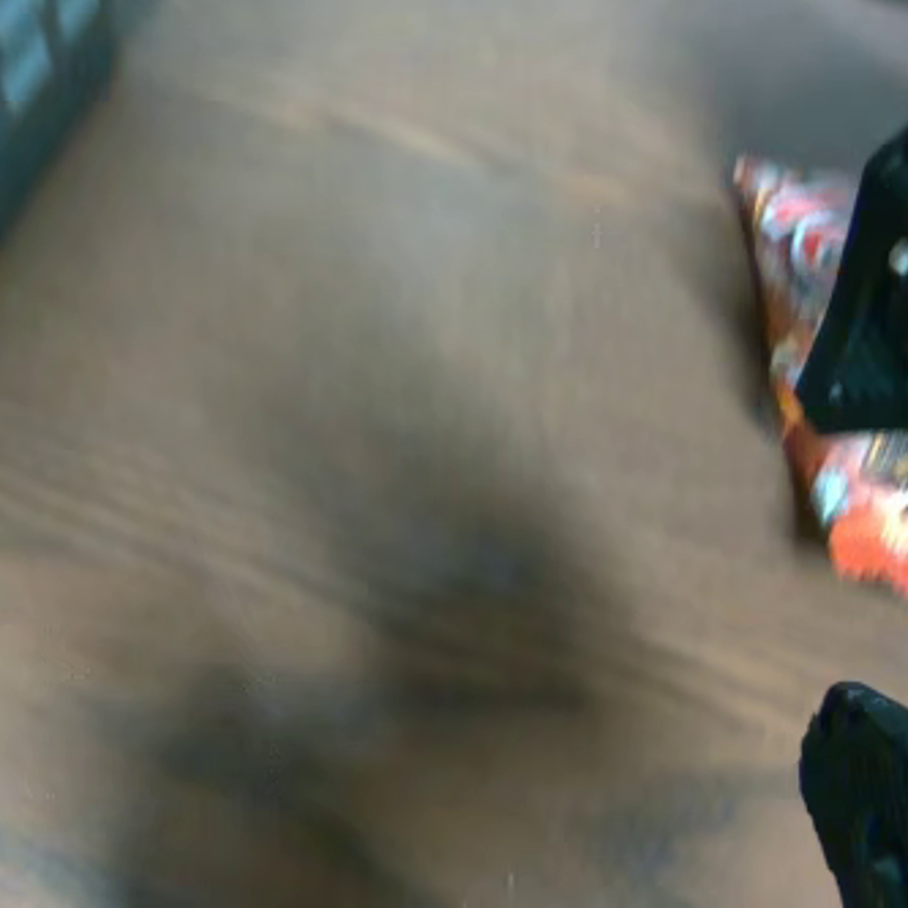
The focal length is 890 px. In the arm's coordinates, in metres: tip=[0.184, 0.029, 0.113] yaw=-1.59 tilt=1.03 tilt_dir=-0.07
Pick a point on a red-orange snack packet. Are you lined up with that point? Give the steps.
Red-orange snack packet: at (887, 486)
Going straight down, the gripper lands at: (314, 863)
Gap right in the image ~ 0.147 m
Gap up in the image ~ 0.090 m
Image right, in the arm's axes = (cos(yaw), sin(yaw)) = (cos(-1.59), sin(-1.59)) = (-0.019, -1.000)
Image up, in the arm's axes = (-sin(yaw), cos(yaw)) = (1.000, -0.019)
Move = gap right * image right + gap up * image up = 0.147 * (-0.019, -1.000) + 0.090 * (1.000, -0.019) = (0.087, -0.149) m
Target = tip + move = (0.184, 0.029) + (0.087, -0.149) = (0.271, -0.120) m
Distance to move = sqrt(0.087**2 + (-0.149)**2) = 0.173 m
Lined up (within 0.02 m)? 0.173 >= 0.02, so no
